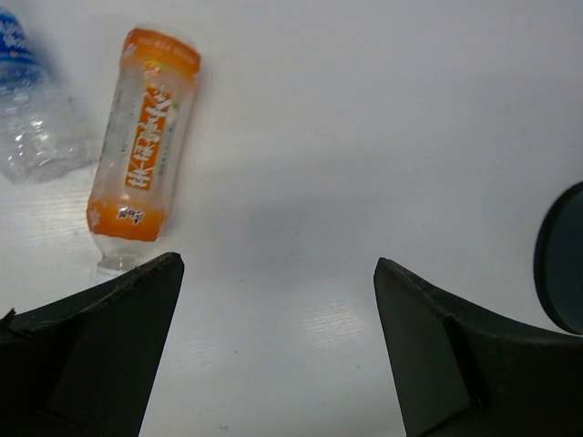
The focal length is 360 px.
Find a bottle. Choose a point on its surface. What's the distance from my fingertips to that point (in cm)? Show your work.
Where the fingertips would meet: at (276, 261), depth ≈ 14.9 cm
Bottle: at (128, 205), depth ≈ 28.1 cm
Forward = object depth − fingertip depth = 28.1 − 14.9 = 13.2 cm
Right of the fingertips ≈ -12.2 cm
Down from the fingertips ≈ -3.0 cm
Straight-line distance = √(forward² + right² + down²) = √(13.2² + (-12.2)² + (-3.0)²) = 18.2 cm
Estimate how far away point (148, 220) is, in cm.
29.0
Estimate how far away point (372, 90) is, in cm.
40.4
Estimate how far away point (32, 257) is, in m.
0.317
